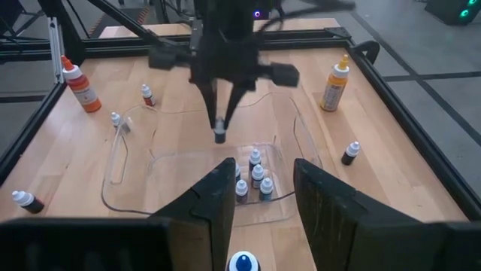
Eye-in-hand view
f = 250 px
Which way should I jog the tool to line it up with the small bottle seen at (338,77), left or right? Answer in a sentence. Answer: In the photo, the small bottle seen at (338,77) is found to the right of the gripper.
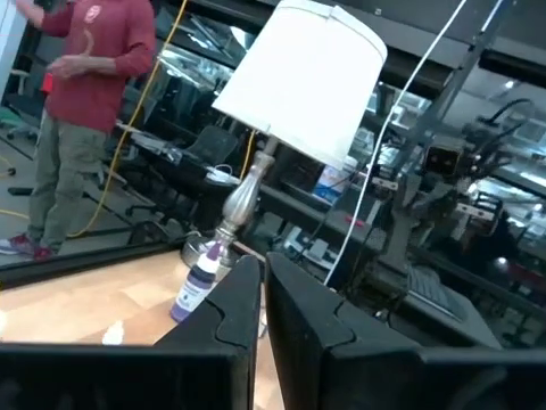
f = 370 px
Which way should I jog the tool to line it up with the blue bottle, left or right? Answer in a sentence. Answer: In the photo, the blue bottle is found to the left of the gripper.
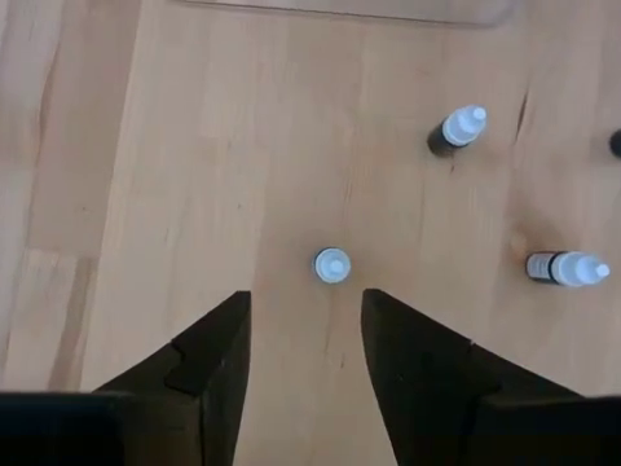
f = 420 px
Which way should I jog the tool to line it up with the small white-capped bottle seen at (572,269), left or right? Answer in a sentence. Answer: In the photo, the small white-capped bottle seen at (572,269) is found to the right of the gripper.
